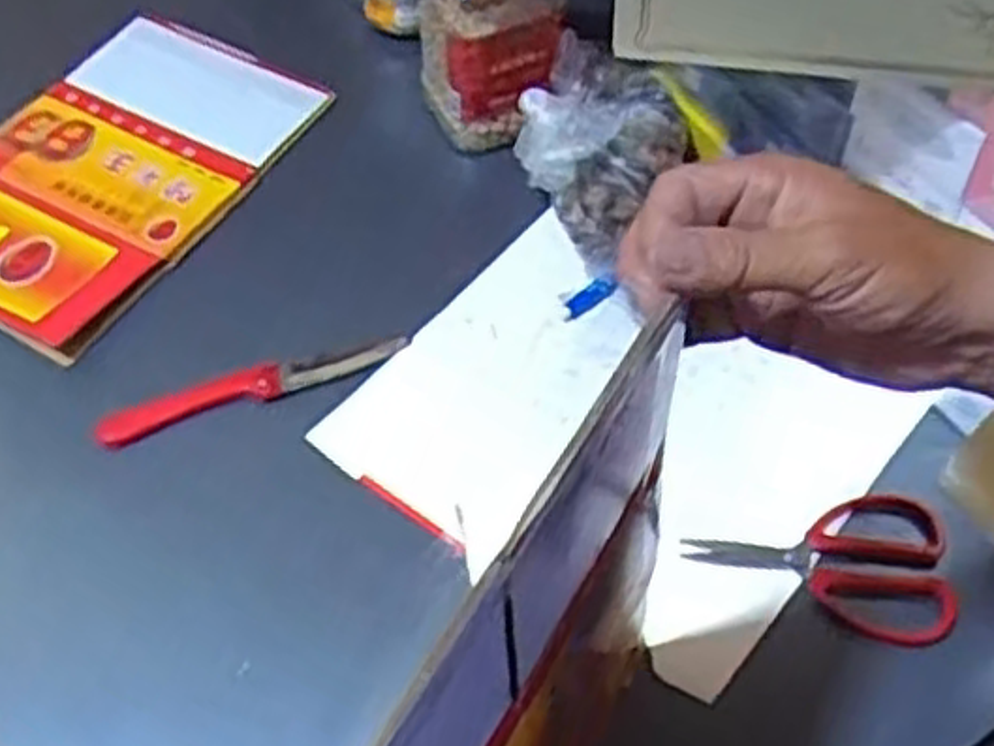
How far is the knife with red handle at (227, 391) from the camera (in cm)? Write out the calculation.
Edges: (93, 434), (407, 338)
Real size ≈ 21.8 cm
Size in the image = √((407 − 93)² + (434 − 338)²) = 328 px
Focal length ≈ 1160 px
Distance from the camera = focal length × real size / size in the image = 1160 × 21.8 / 328 = 77.1 cm
